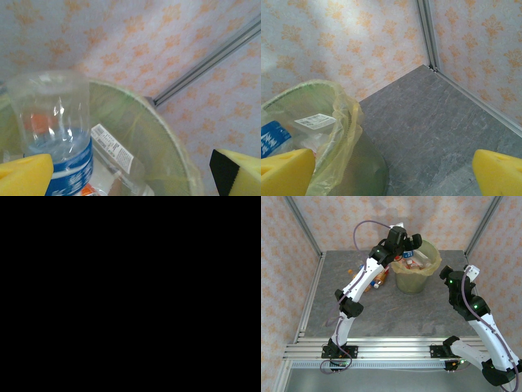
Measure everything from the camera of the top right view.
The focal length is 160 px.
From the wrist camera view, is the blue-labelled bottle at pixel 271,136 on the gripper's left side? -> yes
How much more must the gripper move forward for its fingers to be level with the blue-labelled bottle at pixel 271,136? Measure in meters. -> 0.162 meters
